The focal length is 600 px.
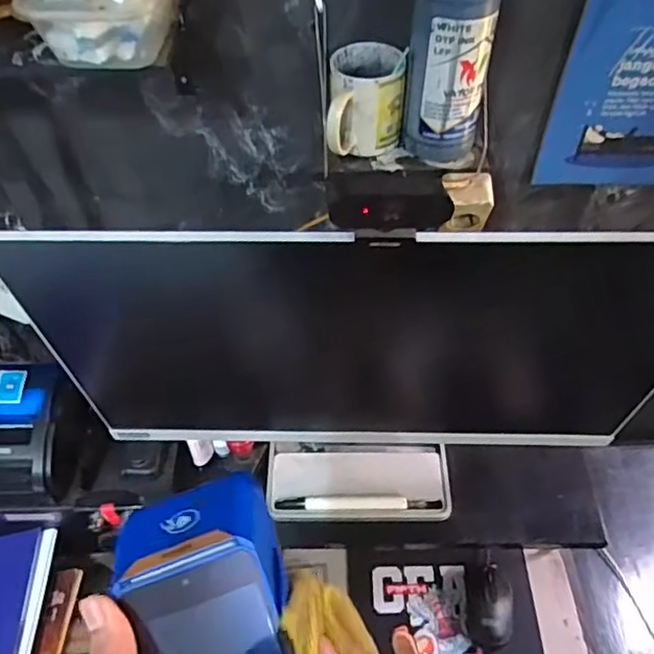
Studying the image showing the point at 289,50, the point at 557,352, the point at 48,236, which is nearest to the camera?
the point at 48,236

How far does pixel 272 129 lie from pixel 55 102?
0.846 ft

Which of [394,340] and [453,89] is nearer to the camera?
[453,89]

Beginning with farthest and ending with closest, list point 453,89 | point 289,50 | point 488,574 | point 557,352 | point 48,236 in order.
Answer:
1. point 557,352
2. point 488,574
3. point 289,50
4. point 453,89
5. point 48,236

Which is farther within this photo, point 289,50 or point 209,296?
point 209,296

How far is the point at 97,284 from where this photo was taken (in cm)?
80.7

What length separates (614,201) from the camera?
0.845 m

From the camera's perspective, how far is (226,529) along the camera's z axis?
0.303 meters

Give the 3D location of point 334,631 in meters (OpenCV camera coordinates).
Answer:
(0.004, 0.154, 0.304)

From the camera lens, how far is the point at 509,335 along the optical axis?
0.895 metres

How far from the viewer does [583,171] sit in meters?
0.804

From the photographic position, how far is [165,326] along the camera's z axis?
0.851 metres

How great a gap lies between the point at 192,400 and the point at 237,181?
1.034 ft

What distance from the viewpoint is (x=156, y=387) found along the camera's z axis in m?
0.846

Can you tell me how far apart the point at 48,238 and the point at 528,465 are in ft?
1.879

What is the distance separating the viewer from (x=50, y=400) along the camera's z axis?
2.289 feet

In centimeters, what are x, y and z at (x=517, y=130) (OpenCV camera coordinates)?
(24.1, -24.9, 76.0)

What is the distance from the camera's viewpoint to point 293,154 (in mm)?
783

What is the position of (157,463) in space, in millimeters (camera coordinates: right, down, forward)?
(-203, 163, 718)

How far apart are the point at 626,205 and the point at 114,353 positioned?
0.744 meters

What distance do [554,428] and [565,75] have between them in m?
0.486

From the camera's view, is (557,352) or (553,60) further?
(557,352)

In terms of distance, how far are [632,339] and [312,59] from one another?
555 mm
